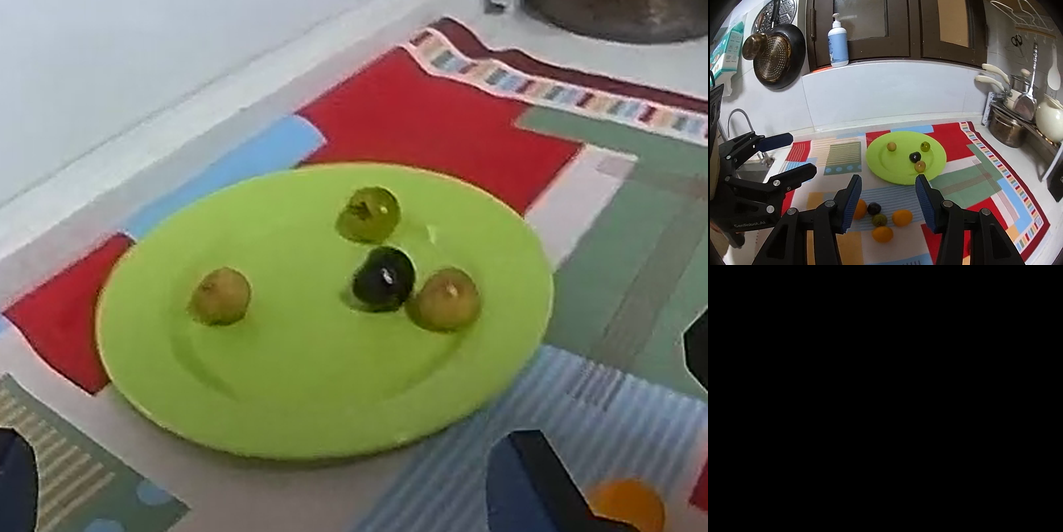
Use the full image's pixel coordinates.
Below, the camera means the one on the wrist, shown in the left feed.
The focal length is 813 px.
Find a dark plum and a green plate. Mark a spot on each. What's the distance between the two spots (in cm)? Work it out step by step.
Dark plum: pixel (385, 279), depth ≈ 37.3 cm
Green plate: pixel (272, 382), depth ≈ 35.6 cm
Offset in the image plane ≈ 6.9 cm
Depth offset = 37.3 − 35.6 = 1.7 cm
Total distance = √(offset in the image plane² + depth offset²) = √(6.9² + 1.7²) = 7.1 cm
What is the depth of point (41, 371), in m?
0.390
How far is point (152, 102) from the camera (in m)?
0.479
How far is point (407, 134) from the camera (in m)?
0.530
